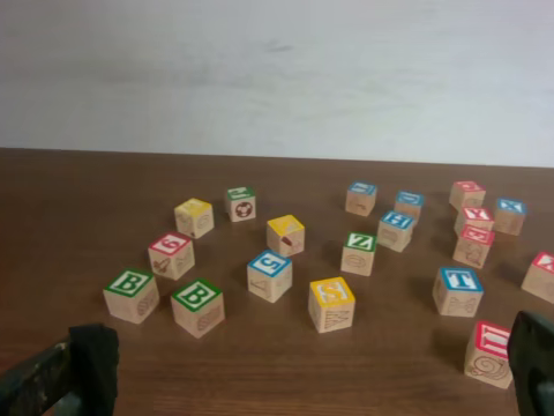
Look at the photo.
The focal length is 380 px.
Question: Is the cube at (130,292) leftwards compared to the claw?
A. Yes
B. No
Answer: A. Yes

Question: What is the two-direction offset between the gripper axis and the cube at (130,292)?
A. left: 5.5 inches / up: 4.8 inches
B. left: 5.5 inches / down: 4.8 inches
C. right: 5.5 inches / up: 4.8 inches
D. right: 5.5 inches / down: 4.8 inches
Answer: B. left: 5.5 inches / down: 4.8 inches

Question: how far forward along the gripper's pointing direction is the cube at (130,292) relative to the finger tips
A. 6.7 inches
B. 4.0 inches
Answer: A. 6.7 inches

